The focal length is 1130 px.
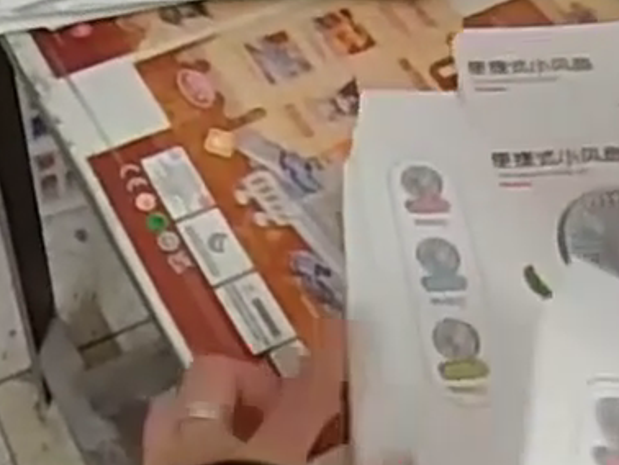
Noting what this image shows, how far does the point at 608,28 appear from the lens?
59.3 cm

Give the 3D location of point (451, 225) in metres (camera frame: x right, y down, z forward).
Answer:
(0.062, -0.004, 0.510)

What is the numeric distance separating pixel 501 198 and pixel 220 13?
18.1cm

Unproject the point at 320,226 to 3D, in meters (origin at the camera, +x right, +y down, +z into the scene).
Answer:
(0.005, -0.003, 0.525)

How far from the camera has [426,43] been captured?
0.594 m

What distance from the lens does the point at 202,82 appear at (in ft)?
1.846

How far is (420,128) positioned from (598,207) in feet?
0.287

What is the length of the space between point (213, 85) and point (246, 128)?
1.24 inches

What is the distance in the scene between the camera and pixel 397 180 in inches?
20.46

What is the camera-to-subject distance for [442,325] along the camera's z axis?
47.9 centimetres

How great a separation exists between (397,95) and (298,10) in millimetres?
81

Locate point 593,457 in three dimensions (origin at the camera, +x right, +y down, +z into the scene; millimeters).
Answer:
(71, 56, 298)

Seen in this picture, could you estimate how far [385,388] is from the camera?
0.465 metres

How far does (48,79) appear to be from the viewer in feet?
1.809

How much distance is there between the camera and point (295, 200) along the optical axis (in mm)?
532

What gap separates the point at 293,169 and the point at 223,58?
0.077m

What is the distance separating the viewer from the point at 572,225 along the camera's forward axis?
515 mm

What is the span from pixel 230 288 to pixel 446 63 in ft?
0.574
